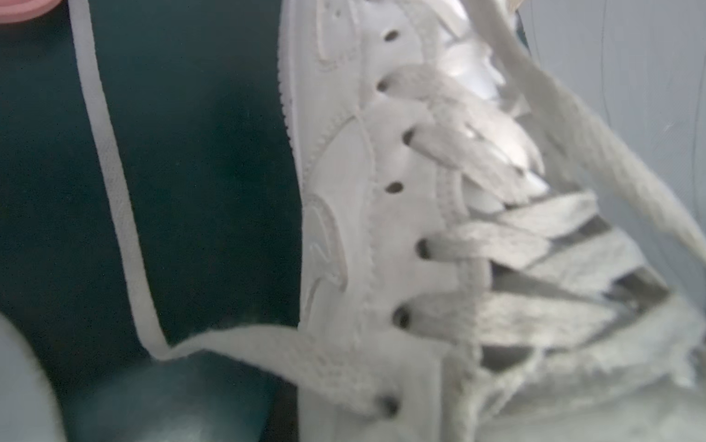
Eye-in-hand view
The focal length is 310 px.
I'm trying to tell which is farther from the camera, pixel (450, 142) or pixel (65, 186). Use a full sentence.
In terms of distance to the camera, between pixel (450, 142) and pixel (65, 186) the larger belongs to pixel (65, 186).
Please tell me the depth of pixel (286, 431) as seen from the camera. Tell me briefly.
Looking through the camera, pixel (286, 431) is about 6.8 centimetres away.
Can you tell how far pixel (75, 293) is from the camera? Tell me briefly.
The camera sees pixel (75, 293) at a depth of 11.4 centimetres.
For the log: distance between pixel (675, 100) and pixel (286, 431)? Tell me briefly.
The estimated distance from pixel (286, 431) to pixel (675, 100) is 55.5 centimetres.
Depth-wise, pixel (675, 100) or pixel (315, 189): which comes first? Use a full sentence.
Out of pixel (675, 100) and pixel (315, 189), closest to the camera is pixel (315, 189).
